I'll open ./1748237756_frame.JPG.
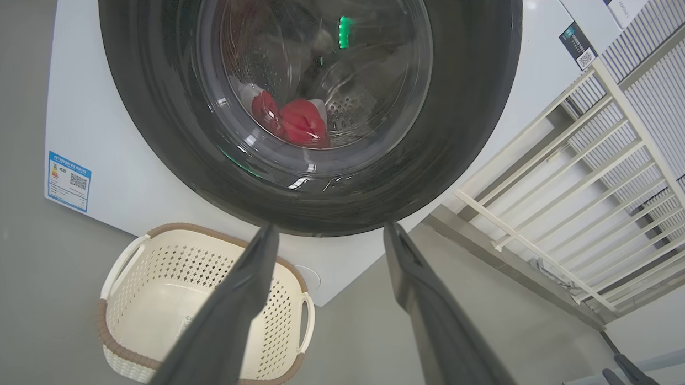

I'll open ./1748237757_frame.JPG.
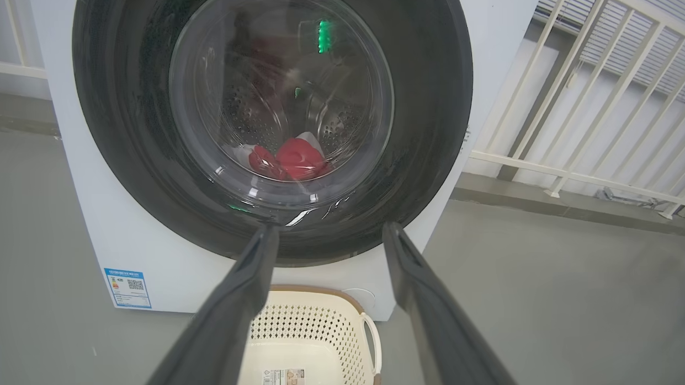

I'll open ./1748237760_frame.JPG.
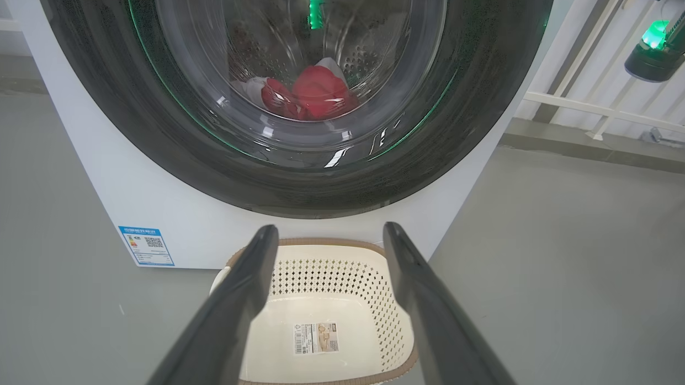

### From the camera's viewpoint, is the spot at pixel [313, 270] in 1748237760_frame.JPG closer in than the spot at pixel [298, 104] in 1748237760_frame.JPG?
no

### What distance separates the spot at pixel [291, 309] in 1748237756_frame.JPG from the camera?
I'd say 490 mm.

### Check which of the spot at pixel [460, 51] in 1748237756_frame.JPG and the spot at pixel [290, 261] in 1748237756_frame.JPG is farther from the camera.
The spot at pixel [290, 261] in 1748237756_frame.JPG is the farther one.

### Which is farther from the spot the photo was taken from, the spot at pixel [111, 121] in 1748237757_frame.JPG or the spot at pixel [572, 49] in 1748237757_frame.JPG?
The spot at pixel [572, 49] in 1748237757_frame.JPG lies farther out.

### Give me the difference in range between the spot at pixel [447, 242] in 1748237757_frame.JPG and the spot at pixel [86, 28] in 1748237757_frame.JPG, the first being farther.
About 740 mm further away.

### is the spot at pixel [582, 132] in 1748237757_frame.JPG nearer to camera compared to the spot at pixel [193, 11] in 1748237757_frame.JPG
no

